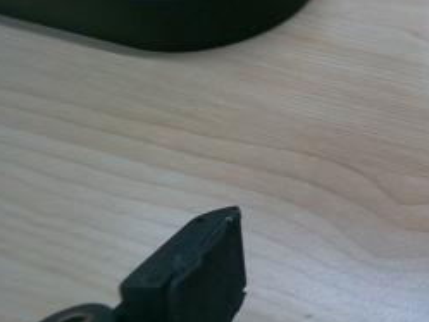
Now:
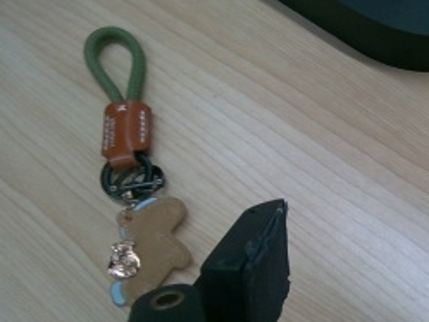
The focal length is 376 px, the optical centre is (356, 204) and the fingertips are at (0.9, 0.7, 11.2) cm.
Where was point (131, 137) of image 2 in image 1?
out of view
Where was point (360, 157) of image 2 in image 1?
[145, 148]
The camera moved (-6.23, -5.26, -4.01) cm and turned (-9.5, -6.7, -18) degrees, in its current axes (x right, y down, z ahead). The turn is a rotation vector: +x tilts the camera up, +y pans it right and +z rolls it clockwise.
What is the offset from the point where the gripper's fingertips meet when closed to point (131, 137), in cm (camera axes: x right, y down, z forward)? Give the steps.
Same point in image 1: out of view, so can't triangulate
Estimated depth: about 20.1 cm
Right of the camera = (x - centre x) * depth / focal length = (131 - 356) * 20.1 / 376 = -12.0 cm
Down from the camera = (y - centre y) * depth / focal length = (137 - 204) * 20.1 / 376 = -3.6 cm
Offset = (right, down, depth) - fingertips = (-12.0, -3.6, 20.1) - (0.9, 0.7, 11.2) = (-12.9, -4.3, 8.9) cm
If I closed now, would that point be between the fingertips? no
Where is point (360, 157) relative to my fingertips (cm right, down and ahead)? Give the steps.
Same point in image 1: (145, 148)
Lens distortion: small
Corrected for the turn = (145, 148) rotated by (9.5, 6.7, 18) degrees = (226, 31)
Disparity in x = 226 - 360 = -134 px
Pixels from centre = 226 - 356 = -130 px
Depth = (focal length * move right - pixels from centre * move ahead) / disparity = (376 * (-6.23) - (-130) * (-4.01)) / (-134) = (-2342.48 - 521.3) / (-134) = -2863.78 / (-134) = 21.4 cm
Right of the camera = (x - centre x) * depth / focal length = (360 - 356) * 21.4 / 376 = 0.2 cm
Down from the camera = (y - centre y) * depth / focal length = (157 - 204) * 21.4 / 376 = -2.7 cm
Offset = (right, down, depth) - fingertips = (0.2, -2.7, 21.4) - (0.9, 0.7, 11.2) = (-0.7, -3.4, 10.2) cm
If I closed now, would that point be between the fingertips? no
